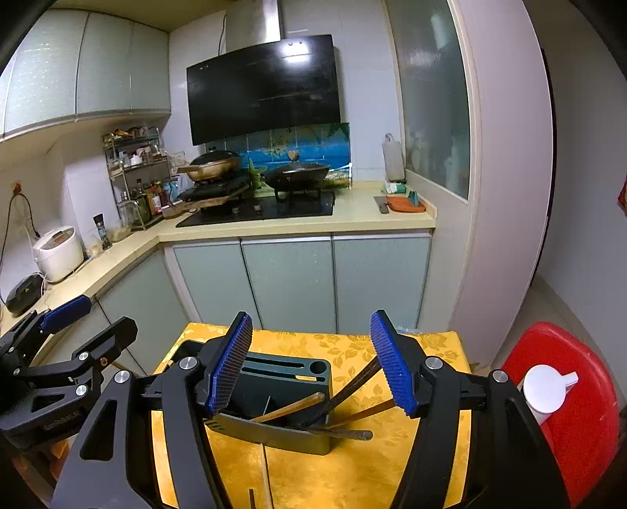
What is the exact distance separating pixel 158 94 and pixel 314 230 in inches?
52.81

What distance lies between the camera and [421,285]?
937 mm

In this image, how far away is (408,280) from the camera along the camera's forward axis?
932mm

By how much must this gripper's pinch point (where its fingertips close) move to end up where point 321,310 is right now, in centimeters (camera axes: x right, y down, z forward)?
(4.3, 20.0, 92.0)

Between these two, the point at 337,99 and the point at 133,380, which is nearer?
the point at 133,380

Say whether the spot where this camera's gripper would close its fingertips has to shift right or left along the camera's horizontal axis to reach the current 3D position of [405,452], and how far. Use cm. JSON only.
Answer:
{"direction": "right", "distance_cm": 13.9}

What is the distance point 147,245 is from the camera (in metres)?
0.888

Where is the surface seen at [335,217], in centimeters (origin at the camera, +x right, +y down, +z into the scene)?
(8.8, -14.8, 89.4)

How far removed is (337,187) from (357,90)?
584mm

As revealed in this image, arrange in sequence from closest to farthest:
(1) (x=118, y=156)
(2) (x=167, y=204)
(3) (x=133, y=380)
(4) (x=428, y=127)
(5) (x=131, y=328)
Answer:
(3) (x=133, y=380)
(5) (x=131, y=328)
(4) (x=428, y=127)
(1) (x=118, y=156)
(2) (x=167, y=204)

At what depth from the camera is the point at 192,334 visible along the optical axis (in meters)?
0.533

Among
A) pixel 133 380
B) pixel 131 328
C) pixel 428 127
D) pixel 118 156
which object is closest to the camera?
pixel 133 380

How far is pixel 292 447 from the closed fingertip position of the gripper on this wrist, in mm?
273

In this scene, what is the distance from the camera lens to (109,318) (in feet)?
2.143

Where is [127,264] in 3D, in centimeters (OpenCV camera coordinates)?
(-74.3, 3.0, 77.0)

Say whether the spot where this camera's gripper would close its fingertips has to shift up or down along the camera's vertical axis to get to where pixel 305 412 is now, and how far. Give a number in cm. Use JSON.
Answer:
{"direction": "down", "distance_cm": 16.2}

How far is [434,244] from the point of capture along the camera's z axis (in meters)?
0.821

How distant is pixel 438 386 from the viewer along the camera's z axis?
0.207ft

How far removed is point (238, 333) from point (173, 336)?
122.4 centimetres

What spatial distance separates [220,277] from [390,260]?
734 millimetres

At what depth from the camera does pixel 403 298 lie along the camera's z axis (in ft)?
3.204

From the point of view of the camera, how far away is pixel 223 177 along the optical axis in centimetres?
107.3

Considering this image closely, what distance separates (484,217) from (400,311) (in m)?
0.610

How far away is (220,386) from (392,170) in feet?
4.168

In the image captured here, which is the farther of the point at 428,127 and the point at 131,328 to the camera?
the point at 428,127

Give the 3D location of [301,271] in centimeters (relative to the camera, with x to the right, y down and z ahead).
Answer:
(-3.9, 5.6, 96.4)

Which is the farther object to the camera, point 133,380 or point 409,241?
point 409,241
